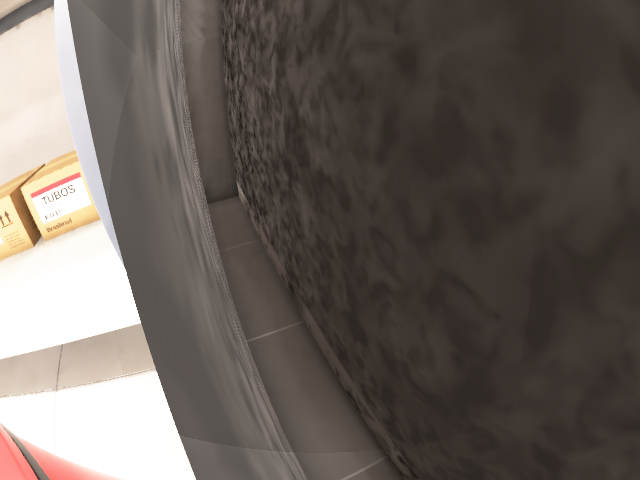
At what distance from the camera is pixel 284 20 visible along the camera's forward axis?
235mm

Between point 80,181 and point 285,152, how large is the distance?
0.45 m

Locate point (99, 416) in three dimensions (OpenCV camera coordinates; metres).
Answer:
(-0.402, 0.322, 0.300)

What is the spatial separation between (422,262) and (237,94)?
590mm

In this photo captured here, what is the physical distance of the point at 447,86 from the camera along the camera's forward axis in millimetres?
107

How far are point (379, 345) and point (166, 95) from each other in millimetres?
258

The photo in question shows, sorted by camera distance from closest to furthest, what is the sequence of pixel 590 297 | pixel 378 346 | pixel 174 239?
pixel 174 239 < pixel 590 297 < pixel 378 346

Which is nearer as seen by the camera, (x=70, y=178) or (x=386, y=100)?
(x=386, y=100)

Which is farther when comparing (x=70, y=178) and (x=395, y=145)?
(x=70, y=178)

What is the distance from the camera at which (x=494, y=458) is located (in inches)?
4.71

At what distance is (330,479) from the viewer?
278 millimetres

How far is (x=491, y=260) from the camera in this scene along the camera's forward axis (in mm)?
114

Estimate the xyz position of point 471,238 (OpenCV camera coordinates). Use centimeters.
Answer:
(7.7, -0.1, 12.3)

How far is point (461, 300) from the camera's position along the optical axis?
139 millimetres

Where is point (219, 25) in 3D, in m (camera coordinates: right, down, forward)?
(-0.295, -0.629, 0.581)

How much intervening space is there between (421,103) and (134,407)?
572 mm

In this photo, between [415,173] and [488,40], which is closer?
[488,40]

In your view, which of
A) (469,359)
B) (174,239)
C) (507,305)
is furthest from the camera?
(469,359)

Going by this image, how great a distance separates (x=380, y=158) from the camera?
0.17 m

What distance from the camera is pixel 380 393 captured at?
274mm

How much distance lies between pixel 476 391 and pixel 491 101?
16.6cm

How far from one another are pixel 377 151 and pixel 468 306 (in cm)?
11.5

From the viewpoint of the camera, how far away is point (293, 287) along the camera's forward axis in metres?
0.52
